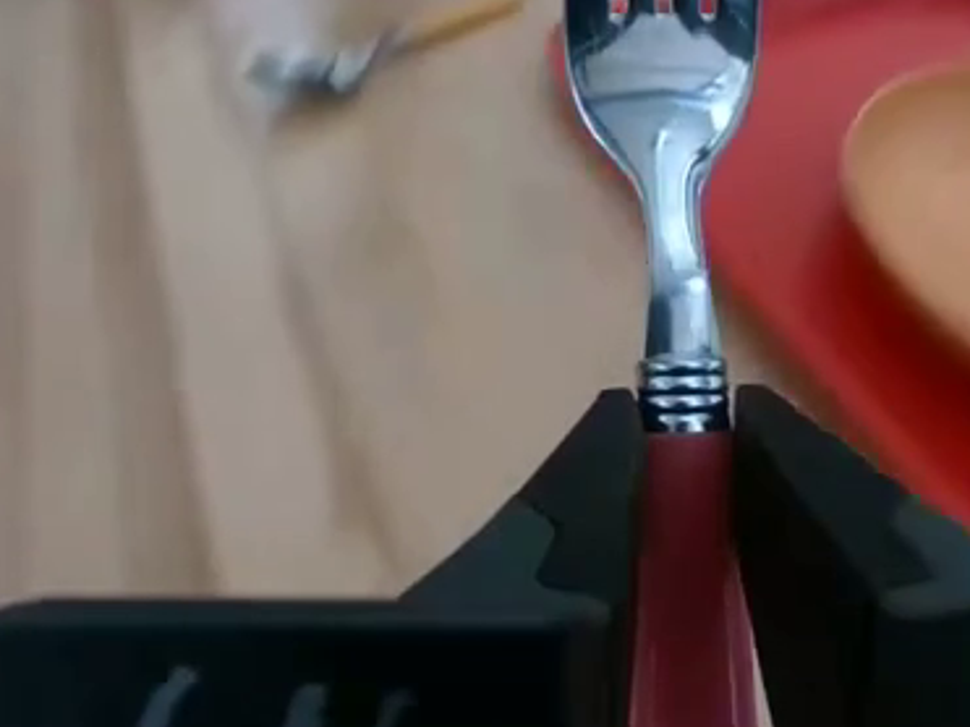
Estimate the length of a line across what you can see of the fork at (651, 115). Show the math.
Actual size ~ 2.0 cm
Edges: (582, 112), (739, 119)
Apparent size = sqrt((739 - 582)**2 + (119 - 112)**2) = 157 px
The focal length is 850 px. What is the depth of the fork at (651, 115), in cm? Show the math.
Distance from the camera = focal length * actual size / apparent size = 850 * 2.0 / 157 = 10.8 cm
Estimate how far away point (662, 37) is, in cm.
11.2
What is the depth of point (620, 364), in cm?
29.5
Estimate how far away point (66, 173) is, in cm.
35.1
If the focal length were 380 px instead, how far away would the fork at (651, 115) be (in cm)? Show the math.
Distance from the camera = focal length * actual size / apparent size = 380 * 2.0 / 157 = 4.8 cm
